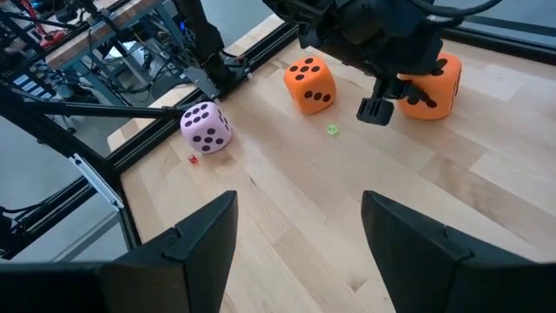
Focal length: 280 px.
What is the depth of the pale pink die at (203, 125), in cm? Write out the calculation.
Real size ≈ 10.4 cm
Endpoints: (191, 108), (220, 149)
Apparent size = sqrt((220 - 191)^2 + (149 - 108)^2) = 50 px
Distance = focal length * real size / apparent size = 280 * 10.4 / 50 = 58.2 cm
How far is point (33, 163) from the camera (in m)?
2.355
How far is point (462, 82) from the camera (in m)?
0.491
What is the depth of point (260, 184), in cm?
51.2
